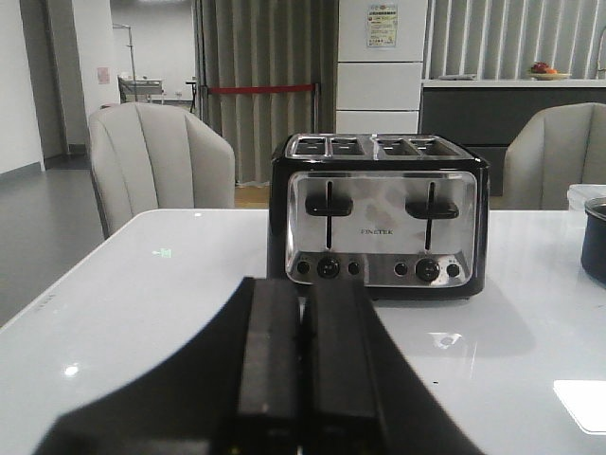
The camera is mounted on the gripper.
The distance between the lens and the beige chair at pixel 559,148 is 164 cm.
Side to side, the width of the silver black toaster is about 25 cm.
